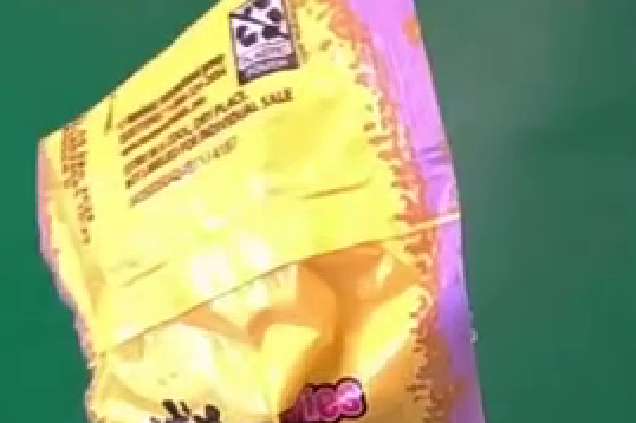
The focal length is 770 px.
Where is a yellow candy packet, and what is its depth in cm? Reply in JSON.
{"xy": [249, 183], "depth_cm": 11.3}
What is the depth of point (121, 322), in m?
0.123
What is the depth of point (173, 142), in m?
0.119
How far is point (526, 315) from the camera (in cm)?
27.4
